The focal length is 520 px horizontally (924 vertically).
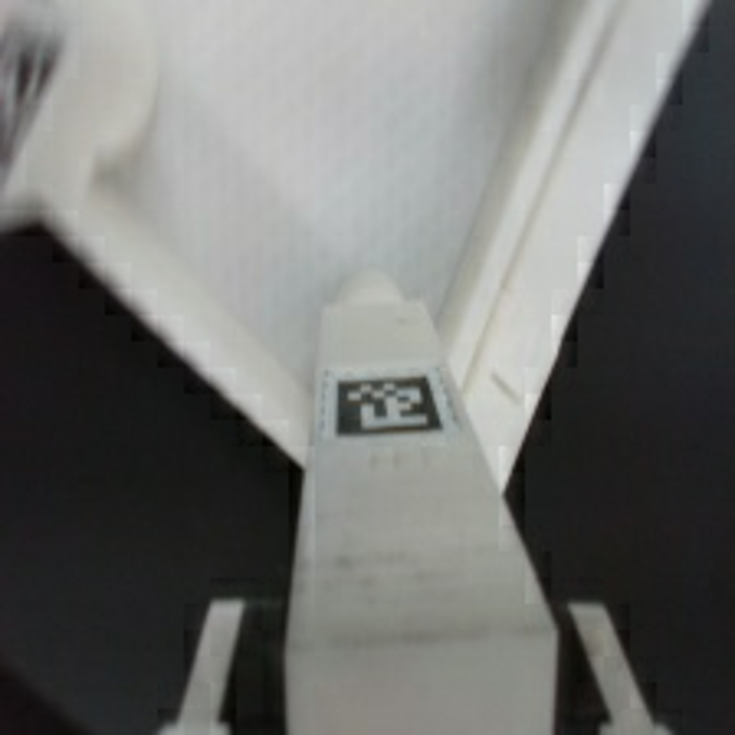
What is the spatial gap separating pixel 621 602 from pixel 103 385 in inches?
7.96

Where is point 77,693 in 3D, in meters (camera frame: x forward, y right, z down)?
(0.199, -0.113, 0.072)

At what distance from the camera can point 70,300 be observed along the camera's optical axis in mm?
180

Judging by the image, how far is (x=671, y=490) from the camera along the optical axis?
0.20 meters

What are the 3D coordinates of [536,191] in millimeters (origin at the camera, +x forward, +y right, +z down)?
(157, 49, -29)

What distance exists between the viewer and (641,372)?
0.643ft

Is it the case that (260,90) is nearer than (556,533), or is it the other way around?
(260,90)

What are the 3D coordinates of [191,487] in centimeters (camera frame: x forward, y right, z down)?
(19.2, -6.7, 2.6)

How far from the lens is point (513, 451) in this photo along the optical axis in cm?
16.7

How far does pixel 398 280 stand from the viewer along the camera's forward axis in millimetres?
184

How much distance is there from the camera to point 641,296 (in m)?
0.19

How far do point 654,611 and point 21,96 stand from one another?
252mm

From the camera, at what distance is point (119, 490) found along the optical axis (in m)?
0.19

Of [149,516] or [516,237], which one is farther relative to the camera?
[149,516]

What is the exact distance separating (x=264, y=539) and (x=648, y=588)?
0.15m

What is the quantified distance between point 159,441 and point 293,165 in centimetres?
7.5

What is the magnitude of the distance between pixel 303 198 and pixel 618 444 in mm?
129

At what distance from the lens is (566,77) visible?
0.15 meters

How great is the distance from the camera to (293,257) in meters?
0.18

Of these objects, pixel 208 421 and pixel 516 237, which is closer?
pixel 516 237

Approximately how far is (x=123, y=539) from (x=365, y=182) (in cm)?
11.6
